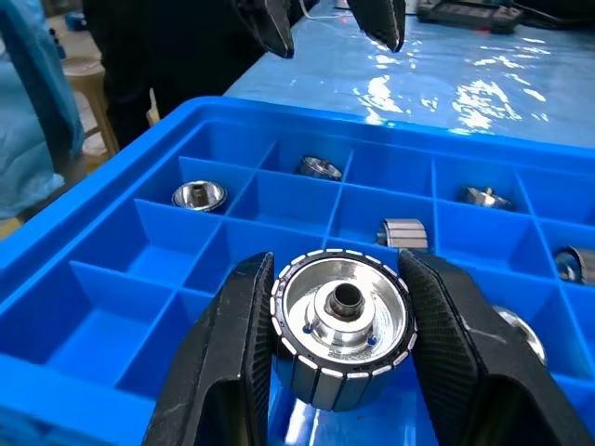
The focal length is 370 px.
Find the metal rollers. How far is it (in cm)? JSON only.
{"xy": [341, 327], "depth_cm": 7.7}
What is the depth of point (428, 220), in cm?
20.0
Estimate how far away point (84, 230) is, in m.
0.16
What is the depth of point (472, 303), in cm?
6.9
